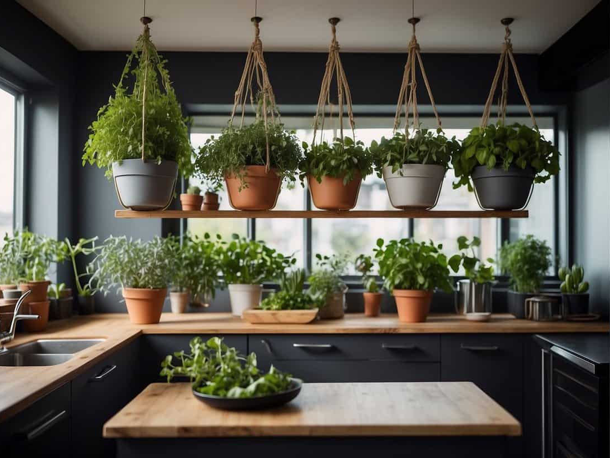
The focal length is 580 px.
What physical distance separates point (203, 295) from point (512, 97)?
2.57 metres

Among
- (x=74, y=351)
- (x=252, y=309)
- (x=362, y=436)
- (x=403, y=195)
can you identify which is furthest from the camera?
(x=252, y=309)

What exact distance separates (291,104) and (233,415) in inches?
107

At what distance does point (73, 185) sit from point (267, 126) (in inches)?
83.8

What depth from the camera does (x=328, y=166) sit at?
8.07 feet

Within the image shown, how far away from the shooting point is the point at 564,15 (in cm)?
347

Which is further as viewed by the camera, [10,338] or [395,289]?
[395,289]

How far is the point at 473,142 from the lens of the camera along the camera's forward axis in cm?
239

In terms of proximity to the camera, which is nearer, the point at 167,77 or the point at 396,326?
the point at 167,77

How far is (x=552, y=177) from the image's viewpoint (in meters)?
4.34

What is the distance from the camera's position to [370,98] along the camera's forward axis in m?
4.11

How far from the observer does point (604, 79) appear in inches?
146

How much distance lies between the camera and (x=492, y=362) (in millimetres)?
3414

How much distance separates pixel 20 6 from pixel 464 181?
2.65 meters

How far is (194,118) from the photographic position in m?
4.33

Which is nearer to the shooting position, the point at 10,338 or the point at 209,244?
the point at 10,338

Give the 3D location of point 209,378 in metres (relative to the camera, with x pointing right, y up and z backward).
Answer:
(-0.32, -0.51, -1.98)

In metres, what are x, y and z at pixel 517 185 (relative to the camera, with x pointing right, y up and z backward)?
(0.87, 0.18, -2.37)

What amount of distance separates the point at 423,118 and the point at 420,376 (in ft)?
6.38

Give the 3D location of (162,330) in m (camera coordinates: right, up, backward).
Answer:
(-0.83, -0.58, -3.36)

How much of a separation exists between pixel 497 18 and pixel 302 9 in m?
1.19

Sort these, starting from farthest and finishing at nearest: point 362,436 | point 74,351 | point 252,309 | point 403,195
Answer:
point 252,309, point 74,351, point 403,195, point 362,436

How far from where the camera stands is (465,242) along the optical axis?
4.01 meters
